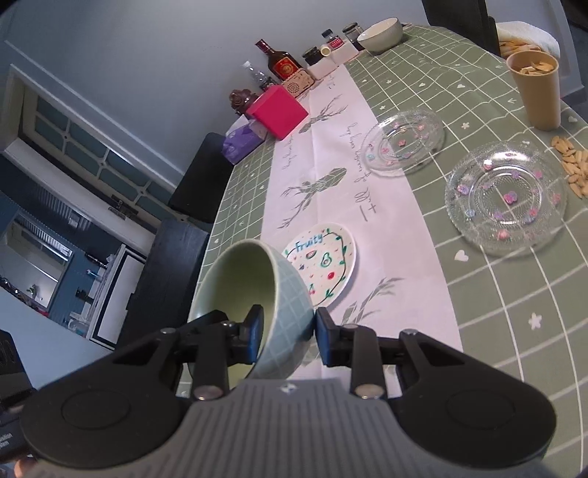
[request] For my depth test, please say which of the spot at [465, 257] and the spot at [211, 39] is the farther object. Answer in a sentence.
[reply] In terms of distance to the camera, between the spot at [465, 257] and the spot at [211, 39] the larger belongs to the spot at [211, 39].
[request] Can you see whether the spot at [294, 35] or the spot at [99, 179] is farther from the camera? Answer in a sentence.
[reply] Given the spot at [294, 35] and the spot at [99, 179], the farther one from the lens is the spot at [99, 179].
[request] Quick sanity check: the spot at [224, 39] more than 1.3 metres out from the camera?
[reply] no
